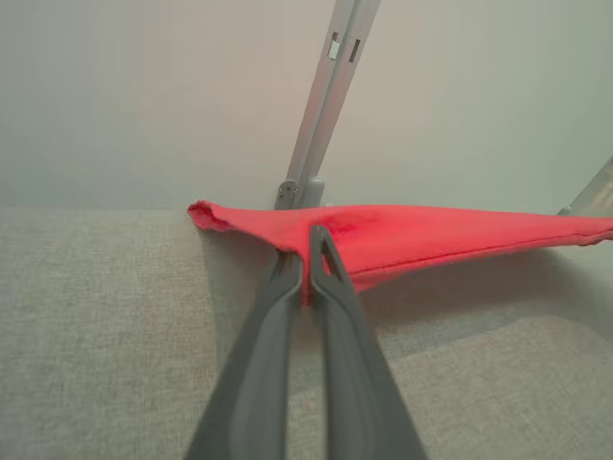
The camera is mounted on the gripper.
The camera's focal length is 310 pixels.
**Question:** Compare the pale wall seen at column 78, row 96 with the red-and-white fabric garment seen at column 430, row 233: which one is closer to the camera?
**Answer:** red-and-white fabric garment

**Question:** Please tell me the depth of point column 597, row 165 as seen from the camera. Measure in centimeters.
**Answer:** 87.2

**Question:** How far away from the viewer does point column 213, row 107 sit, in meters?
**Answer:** 0.463

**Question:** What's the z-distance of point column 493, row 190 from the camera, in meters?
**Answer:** 0.804

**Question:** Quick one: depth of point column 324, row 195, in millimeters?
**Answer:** 658

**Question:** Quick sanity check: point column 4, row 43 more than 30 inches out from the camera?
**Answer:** no

